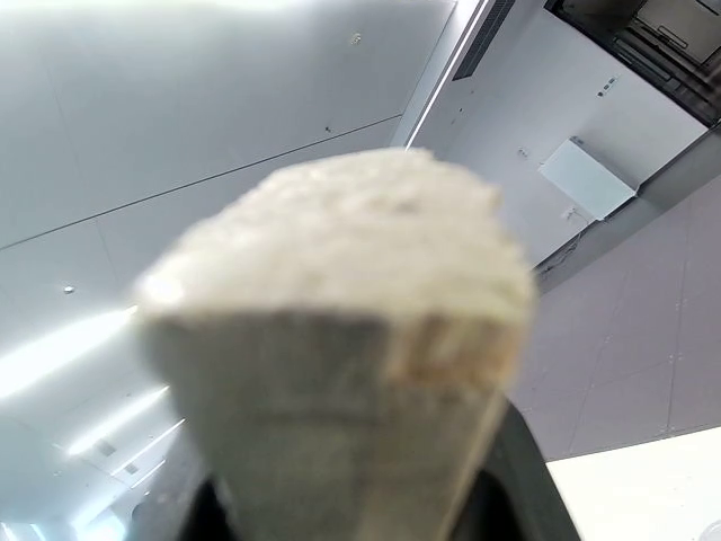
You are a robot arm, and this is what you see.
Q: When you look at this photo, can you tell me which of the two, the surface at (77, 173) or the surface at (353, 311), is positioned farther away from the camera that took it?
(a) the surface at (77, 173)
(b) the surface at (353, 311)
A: a
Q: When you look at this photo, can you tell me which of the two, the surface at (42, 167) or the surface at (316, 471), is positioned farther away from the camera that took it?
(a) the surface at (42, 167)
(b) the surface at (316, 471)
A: a
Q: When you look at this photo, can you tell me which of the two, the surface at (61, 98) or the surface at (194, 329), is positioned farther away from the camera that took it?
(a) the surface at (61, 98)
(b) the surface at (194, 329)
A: a
